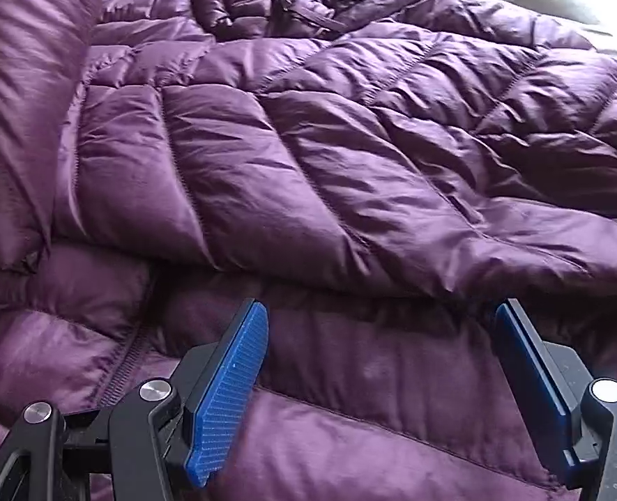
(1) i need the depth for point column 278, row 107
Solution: 17.4 centimetres from the camera.
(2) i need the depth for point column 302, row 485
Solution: It's roughly 10.3 centimetres from the lens.
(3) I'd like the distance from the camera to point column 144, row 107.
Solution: Point column 144, row 107 sits about 17.7 centimetres away.
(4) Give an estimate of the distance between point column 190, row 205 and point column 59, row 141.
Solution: Just about 7.5 centimetres.
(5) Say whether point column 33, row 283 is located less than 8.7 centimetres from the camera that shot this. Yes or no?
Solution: No.
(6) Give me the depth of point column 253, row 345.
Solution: About 10.6 centimetres from the camera.
